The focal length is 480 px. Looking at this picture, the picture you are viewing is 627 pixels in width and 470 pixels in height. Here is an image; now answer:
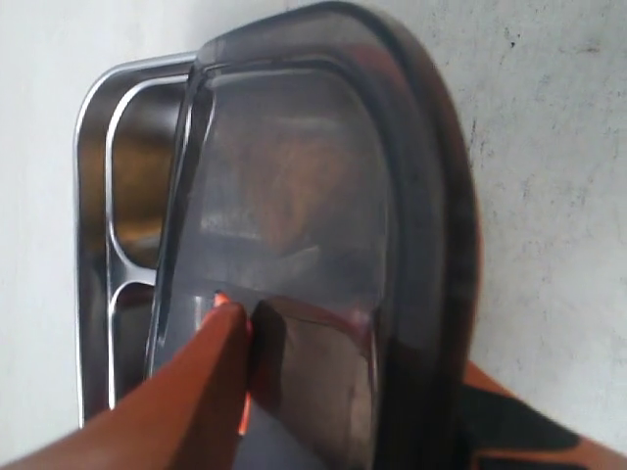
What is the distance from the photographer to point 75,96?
11.48 inches

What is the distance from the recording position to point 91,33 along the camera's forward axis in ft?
0.92

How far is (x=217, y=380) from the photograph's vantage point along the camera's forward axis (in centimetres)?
8.5

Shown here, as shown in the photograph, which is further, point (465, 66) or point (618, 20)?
point (465, 66)

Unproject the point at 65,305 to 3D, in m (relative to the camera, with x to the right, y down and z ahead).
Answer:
(-0.159, 0.060, 0.314)

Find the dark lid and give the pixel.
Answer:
(295, 196)

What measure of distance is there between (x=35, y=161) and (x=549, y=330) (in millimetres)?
312

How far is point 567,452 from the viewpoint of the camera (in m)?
0.06

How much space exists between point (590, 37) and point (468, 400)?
0.436 ft

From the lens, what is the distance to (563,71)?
159 mm

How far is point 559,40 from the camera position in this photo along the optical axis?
159 millimetres

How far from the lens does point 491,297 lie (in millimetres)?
175

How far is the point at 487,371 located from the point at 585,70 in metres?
0.11

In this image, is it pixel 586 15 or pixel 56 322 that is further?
pixel 56 322

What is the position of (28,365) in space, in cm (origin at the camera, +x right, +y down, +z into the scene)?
(-20.1, 10.8, 34.6)

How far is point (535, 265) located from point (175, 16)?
0.20m

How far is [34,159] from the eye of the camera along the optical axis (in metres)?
0.32

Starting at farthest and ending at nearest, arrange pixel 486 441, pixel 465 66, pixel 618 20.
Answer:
pixel 465 66, pixel 618 20, pixel 486 441
